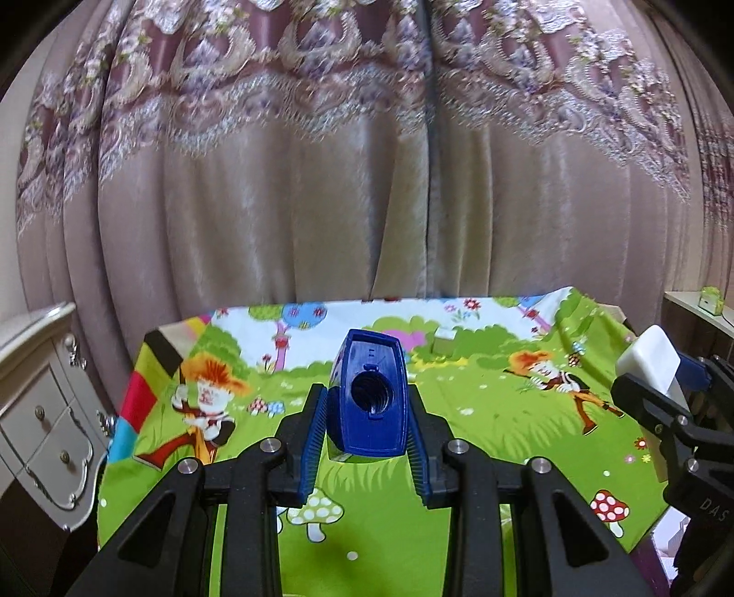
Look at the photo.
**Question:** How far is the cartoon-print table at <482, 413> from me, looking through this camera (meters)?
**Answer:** 0.37 m.

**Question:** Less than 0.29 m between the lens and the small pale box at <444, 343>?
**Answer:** No.

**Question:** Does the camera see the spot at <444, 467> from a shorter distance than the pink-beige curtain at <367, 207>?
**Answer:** Yes.

